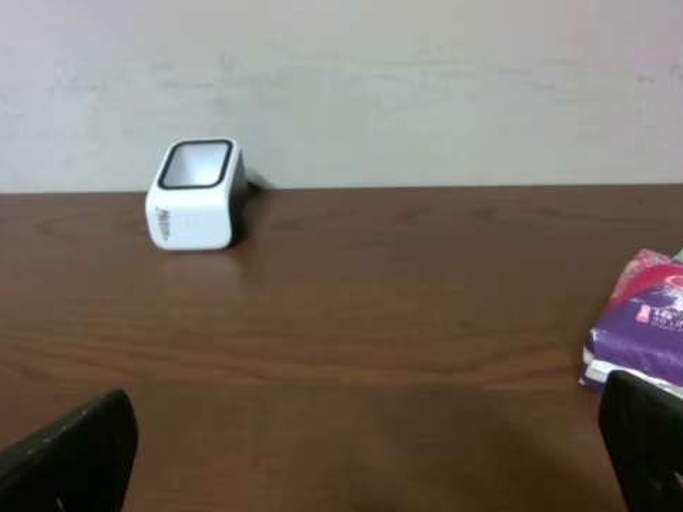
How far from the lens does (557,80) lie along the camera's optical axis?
52.4 cm

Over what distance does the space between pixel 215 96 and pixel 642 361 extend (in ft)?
1.74

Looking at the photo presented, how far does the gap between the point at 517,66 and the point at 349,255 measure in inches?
11.63

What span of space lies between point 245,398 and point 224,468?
53mm

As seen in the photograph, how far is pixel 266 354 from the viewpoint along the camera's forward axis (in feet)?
1.16

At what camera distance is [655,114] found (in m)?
0.53

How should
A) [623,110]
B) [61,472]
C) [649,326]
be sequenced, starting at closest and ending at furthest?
1. [61,472]
2. [649,326]
3. [623,110]

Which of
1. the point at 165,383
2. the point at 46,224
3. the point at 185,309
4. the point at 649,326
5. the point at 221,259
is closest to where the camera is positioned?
the point at 649,326

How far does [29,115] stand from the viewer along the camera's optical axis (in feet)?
2.05

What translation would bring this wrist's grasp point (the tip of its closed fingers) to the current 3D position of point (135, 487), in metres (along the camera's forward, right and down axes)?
(0.172, -0.121, 0.098)

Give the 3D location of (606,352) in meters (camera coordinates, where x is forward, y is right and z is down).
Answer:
(0.277, 0.163, 0.059)

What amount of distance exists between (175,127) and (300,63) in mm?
188

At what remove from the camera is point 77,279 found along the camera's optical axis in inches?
18.39

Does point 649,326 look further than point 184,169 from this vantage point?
No

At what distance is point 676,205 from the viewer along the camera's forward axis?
0.52 m

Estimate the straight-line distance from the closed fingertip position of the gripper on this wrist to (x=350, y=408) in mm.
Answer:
220

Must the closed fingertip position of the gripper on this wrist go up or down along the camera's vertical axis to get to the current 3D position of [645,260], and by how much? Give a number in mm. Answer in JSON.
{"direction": "up", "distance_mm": 31}

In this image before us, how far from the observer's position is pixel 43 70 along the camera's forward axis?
0.59 metres

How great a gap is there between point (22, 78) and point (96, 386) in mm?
474

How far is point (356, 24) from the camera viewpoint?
1.699 ft

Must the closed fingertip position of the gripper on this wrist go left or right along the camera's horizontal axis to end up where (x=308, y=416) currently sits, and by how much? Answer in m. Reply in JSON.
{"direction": "left", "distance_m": 0.025}

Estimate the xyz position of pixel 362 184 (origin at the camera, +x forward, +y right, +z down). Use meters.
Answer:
(0.617, 0.028, -0.096)

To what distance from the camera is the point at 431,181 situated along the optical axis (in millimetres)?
603

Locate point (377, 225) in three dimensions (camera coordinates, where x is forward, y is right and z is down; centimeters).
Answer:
(52.3, 4.1, -3.5)

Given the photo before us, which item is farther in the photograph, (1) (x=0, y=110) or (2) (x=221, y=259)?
(1) (x=0, y=110)

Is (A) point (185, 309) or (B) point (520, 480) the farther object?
(A) point (185, 309)

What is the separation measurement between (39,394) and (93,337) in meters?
0.06
